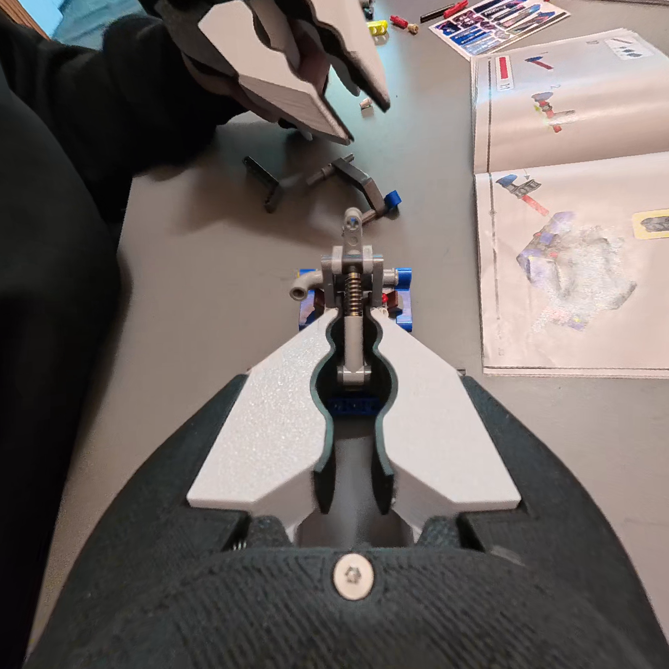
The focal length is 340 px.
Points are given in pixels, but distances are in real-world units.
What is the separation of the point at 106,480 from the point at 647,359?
0.878 ft

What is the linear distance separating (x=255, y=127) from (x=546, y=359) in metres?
0.304

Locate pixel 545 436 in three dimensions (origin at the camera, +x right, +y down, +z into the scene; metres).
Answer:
(0.088, 0.043, 0.136)

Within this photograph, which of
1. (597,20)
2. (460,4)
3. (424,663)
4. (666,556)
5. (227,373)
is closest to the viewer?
(424,663)

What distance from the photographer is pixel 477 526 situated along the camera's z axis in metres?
0.058

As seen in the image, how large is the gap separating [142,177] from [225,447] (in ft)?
1.106

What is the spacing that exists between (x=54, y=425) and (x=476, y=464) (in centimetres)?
22.0

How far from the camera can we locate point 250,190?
10.63 inches

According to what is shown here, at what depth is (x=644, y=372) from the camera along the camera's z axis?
135mm

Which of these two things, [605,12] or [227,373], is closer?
[227,373]

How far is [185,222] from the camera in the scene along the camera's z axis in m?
0.274

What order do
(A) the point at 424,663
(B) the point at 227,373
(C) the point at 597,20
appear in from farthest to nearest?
1. (C) the point at 597,20
2. (B) the point at 227,373
3. (A) the point at 424,663

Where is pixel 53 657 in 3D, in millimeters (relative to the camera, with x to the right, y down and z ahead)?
(-37, 43, 46)

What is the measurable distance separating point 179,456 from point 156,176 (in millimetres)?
322

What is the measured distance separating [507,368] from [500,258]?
0.194 ft

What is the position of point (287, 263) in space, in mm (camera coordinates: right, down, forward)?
(-30, -46, 223)

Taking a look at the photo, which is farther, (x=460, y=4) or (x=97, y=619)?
(x=460, y=4)

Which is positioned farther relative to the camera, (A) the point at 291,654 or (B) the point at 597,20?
(B) the point at 597,20

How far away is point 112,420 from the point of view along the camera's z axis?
0.204 metres

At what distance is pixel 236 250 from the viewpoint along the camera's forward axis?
0.797ft

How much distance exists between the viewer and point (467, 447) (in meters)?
0.072

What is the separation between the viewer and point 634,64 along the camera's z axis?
0.630 feet

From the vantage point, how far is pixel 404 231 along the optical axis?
0.683ft
